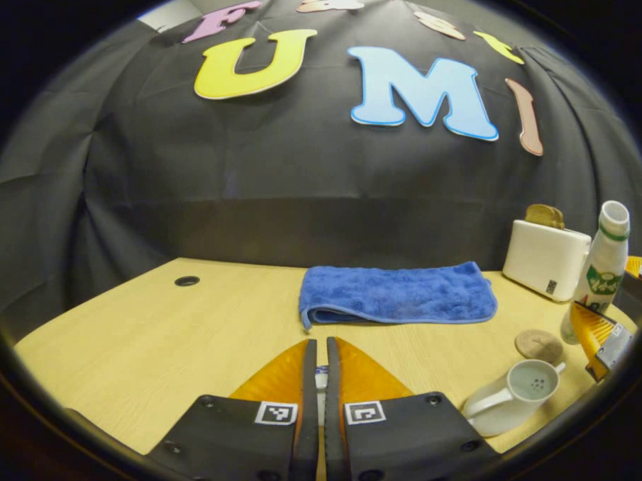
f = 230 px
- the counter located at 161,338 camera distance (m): 0.25
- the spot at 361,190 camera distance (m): 0.53
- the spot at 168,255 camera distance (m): 0.63
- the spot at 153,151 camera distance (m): 0.49
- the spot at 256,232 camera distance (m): 0.59
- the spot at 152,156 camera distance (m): 0.50
